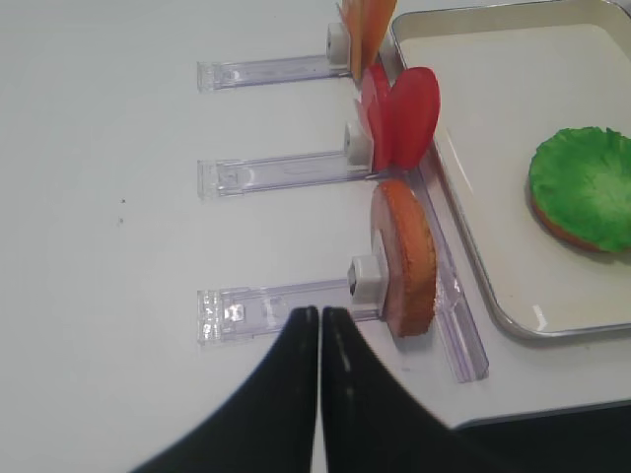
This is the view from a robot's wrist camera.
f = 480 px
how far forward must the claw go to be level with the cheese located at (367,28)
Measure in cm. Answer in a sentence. Ignoring sideways offset, the cheese located at (367,28) is ahead of the fingertips along the tool axis by 36.2 cm.
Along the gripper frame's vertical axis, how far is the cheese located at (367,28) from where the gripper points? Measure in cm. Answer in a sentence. The gripper's vertical error to the cheese located at (367,28), expressed in its own frame, is 6.7 cm up.
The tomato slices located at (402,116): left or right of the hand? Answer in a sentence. Relative to the end effector, the tomato slices located at (402,116) falls on the right.
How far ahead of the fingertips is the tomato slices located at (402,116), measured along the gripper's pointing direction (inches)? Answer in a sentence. Measured along the approach axis, the fingertips are short of the tomato slices located at (402,116) by 11.0 in.
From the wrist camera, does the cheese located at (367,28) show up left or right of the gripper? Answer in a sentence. Measured against the claw, the cheese located at (367,28) lies right.
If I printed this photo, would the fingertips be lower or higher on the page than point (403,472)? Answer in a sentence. The fingertips are higher in the photo.
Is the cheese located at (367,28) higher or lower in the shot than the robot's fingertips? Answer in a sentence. In the shot, the cheese located at (367,28) appears higher than the robot's fingertips.
